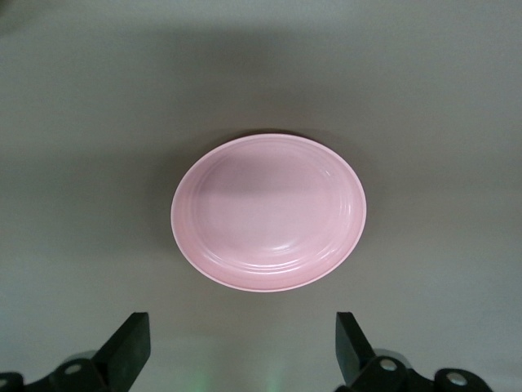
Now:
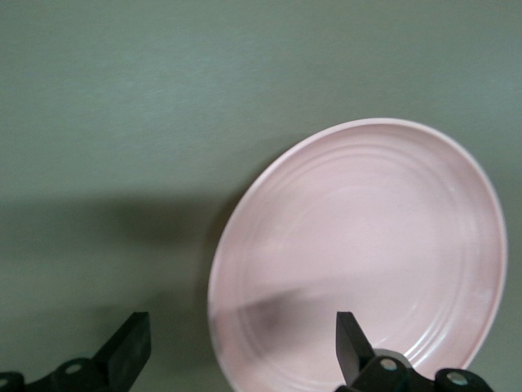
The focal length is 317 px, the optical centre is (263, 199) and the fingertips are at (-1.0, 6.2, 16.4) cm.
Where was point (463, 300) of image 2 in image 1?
[347, 229]
